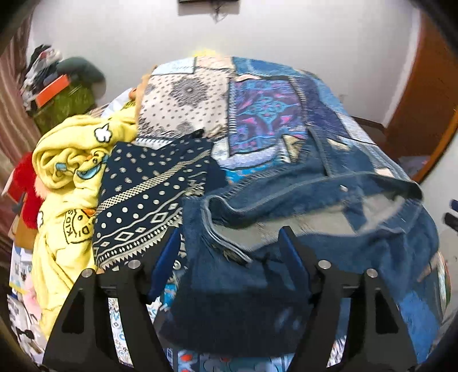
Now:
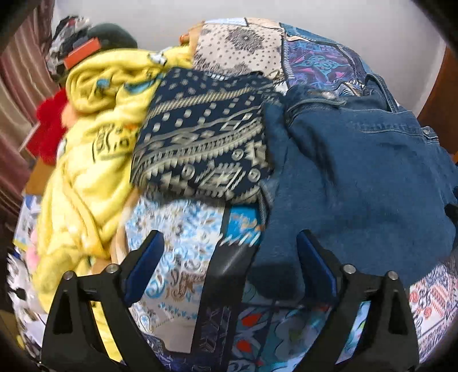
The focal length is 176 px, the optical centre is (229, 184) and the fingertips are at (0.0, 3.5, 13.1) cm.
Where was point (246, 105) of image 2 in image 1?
[174, 189]
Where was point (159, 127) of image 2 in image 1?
[105, 224]
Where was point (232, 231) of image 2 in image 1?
[167, 301]
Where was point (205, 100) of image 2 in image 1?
[139, 190]
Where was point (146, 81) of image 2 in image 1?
[94, 166]
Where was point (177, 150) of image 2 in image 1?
[119, 246]
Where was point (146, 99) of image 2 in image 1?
[95, 186]
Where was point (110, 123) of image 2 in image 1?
[73, 209]
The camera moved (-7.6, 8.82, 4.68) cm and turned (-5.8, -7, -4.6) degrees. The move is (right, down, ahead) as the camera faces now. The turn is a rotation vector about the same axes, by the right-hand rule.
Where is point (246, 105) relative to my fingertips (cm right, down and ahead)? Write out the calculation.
Match in image 1: (174, 189)
Lens distortion: too large to triangulate
Depth ≈ 23.1 cm
Right of the camera ≈ 2.4 cm
Down from the camera ≈ -11.2 cm
From the fingertips = (right, down, depth) − fingertips = (2.4, -11.2, 23.1) − (0.0, 3.5, 13.1) = (2.4, -14.7, 10.0) cm
Between the fingers? no
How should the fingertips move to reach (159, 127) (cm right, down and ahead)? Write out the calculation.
Match in image 1: (105, 224)
Lens distortion: too large to triangulate
Depth ≈ 18.0 cm
Right of the camera ≈ -7.9 cm
Down from the camera ≈ -6.4 cm
From the fingertips = (right, down, depth) − fingertips = (-7.9, -6.4, 18.0) − (0.0, 3.5, 13.1) = (-7.9, -9.9, 4.9) cm
Between the fingers? no
